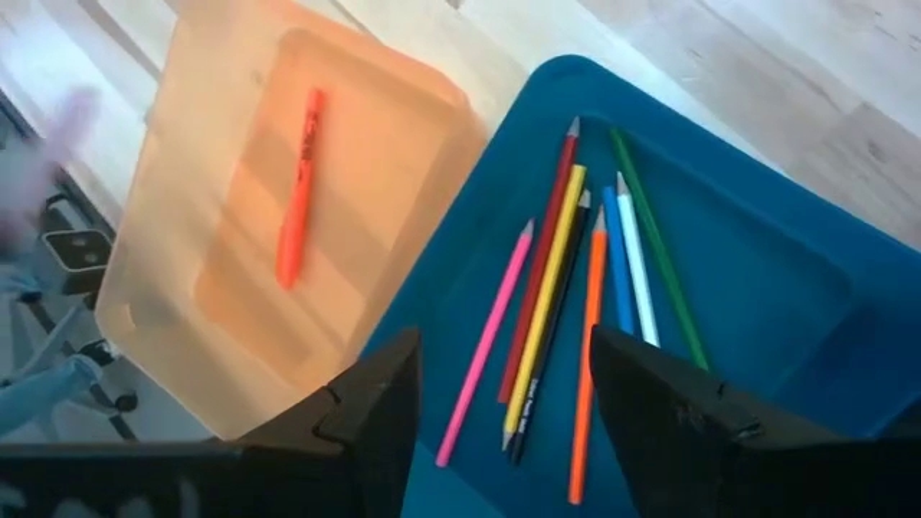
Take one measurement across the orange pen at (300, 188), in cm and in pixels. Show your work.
Real size: about 14.1 cm
Edges: (284, 286), (318, 89)
Apparent size = sqrt((318 - 284)^2 + (286 - 89)^2) = 200 px
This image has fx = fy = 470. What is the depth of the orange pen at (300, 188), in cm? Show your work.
Depth = focal length * real size / apparent size = 470 * 14.1 / 200 = 33.1 cm
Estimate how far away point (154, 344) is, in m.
0.330
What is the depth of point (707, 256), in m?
0.242
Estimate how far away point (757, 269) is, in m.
0.234
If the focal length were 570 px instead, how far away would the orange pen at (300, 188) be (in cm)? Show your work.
Depth = focal length * real size / apparent size = 570 * 14.1 / 200 = 40.2 cm
